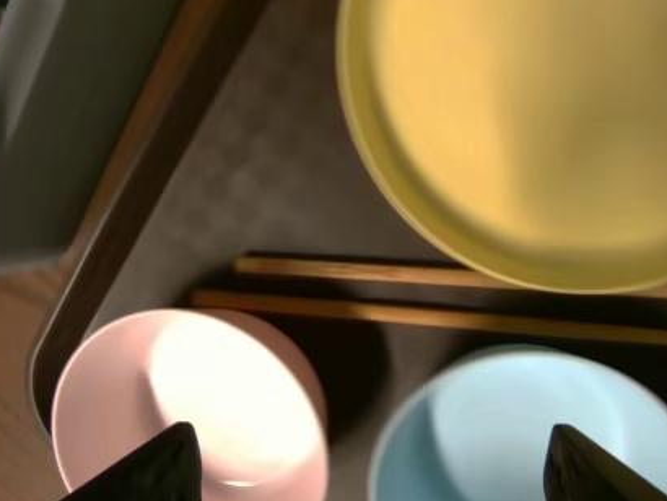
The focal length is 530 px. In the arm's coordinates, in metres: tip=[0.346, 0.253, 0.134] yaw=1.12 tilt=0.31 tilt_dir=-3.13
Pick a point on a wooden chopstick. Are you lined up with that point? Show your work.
Wooden chopstick: pixel (261, 303)
Where the gripper would land: (413, 306)
Gap right in the picture ~ -0.071 m
Gap up in the picture ~ -0.001 m
Picture right, in the arm's axes = (cos(yaw), sin(yaw)) = (cos(1.12), sin(1.12)) = (0.436, 0.900)
Picture up, in the arm's axes = (-sin(yaw), cos(yaw)) = (-0.900, 0.436)
Move = gap right * picture right + gap up * picture up = -0.071 * (0.436, 0.900) + (-0.001) * (-0.900, 0.436) = (-0.030, -0.064) m
New position = tip + move = (0.346, 0.253) + (-0.030, -0.064) = (0.316, 0.189) m
Length of the move = sqrt((-0.030)**2 + (-0.064)**2) = 0.071 m
Lined up (within 0.02 m)? 0.071 >= 0.02, so no
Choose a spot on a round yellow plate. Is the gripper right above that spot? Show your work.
Round yellow plate: pixel (604, 126)
Where the gripper would land: (413, 306)
Gap right in the picture ~ 0.074 m
Gap up in the picture ~ 0.076 m
Picture right, in the arm's axes = (cos(yaw), sin(yaw)) = (cos(1.12), sin(1.12)) = (0.436, 0.900)
Picture up, in the arm's axes = (-sin(yaw), cos(yaw)) = (-0.900, 0.436)
Move = gap right * picture right + gap up * picture up = 0.074 * (0.436, 0.900) + 0.076 * (-0.900, 0.436) = (-0.036, 0.100) m
New position = tip + move = (0.346, 0.253) + (-0.036, 0.100) = (0.310, 0.353) m
Length of the move = sqrt((-0.036)**2 + 0.100**2) = 0.106 m
Lined up (within 0.02 m)? 0.106 >= 0.02, so no
